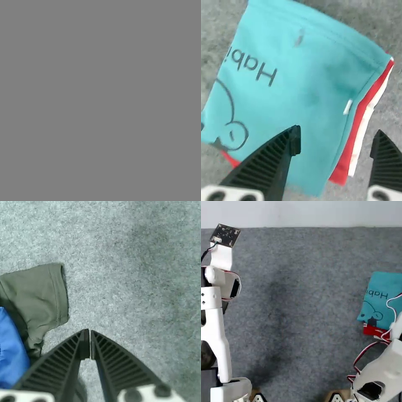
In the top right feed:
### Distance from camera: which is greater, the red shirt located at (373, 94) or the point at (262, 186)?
The red shirt located at (373, 94).

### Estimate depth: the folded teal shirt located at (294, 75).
0.191 meters.

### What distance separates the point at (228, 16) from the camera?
0.209 meters.

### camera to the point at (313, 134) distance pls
0.188 meters.

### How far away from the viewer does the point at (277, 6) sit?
0.185 meters.

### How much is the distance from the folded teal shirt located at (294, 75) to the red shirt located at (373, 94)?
0.084 meters.

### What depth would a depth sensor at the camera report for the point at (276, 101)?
0.194 meters.

